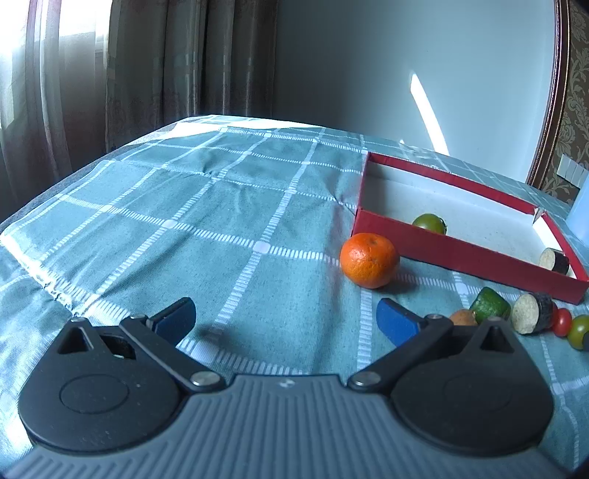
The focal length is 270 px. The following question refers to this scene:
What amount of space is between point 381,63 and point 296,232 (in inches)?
41.58

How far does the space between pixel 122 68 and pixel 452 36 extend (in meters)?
1.183

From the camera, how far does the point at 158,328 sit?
97mm

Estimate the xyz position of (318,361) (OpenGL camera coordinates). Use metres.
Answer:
(0.018, -0.073, -0.144)

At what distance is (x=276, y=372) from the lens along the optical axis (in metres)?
0.135

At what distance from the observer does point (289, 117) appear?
49.12 inches

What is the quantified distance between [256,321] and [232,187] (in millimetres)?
181

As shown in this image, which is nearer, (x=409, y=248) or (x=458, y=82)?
(x=409, y=248)

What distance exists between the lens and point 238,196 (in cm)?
29.1

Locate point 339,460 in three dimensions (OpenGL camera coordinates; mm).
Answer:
(9, -41, -36)

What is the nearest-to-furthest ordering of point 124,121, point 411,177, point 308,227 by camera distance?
point 308,227 → point 411,177 → point 124,121

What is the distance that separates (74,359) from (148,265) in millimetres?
142

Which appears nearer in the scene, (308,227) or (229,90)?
(308,227)

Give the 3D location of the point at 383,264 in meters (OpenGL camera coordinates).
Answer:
(0.066, -0.021, -0.181)

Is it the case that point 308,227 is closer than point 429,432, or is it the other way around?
point 429,432

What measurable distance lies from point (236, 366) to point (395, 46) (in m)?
1.206

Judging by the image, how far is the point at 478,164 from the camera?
36.12 inches

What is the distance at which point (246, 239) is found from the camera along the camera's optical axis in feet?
0.759

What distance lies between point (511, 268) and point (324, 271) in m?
0.182

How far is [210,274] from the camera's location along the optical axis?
0.193m

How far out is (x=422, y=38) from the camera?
79.1cm

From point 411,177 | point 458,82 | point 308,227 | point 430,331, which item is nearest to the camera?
point 430,331

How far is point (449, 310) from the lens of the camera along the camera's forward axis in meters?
0.181
